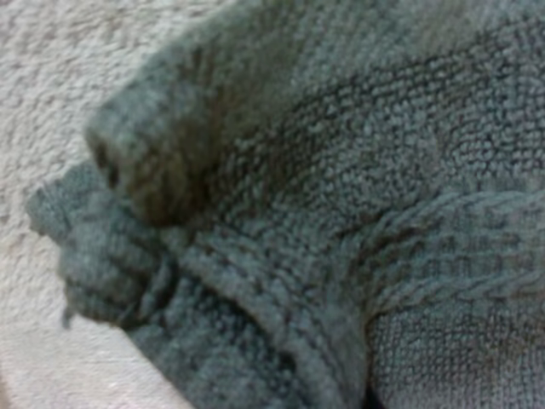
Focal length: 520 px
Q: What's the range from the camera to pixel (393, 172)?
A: I'd say 11.6 cm.
